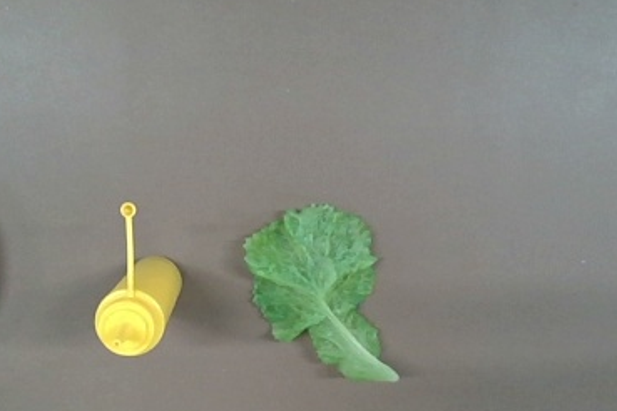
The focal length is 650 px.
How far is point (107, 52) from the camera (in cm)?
54.2
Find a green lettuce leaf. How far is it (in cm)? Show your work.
Location: (310, 261)
Edge pixels: (301, 210), (329, 363)
Size in pixels = sqrt((329 - 301)^2 + (363 - 210)^2) = 156 px
Physical size ≈ 13.7 cm
Distance from the camera = focal length * physical size / size in pixels = 650 * 13.7 / 156 = 57.1 cm
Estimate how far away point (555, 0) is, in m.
0.534
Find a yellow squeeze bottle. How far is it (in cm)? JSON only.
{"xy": [132, 319], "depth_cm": 42.7}
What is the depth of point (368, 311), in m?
0.581
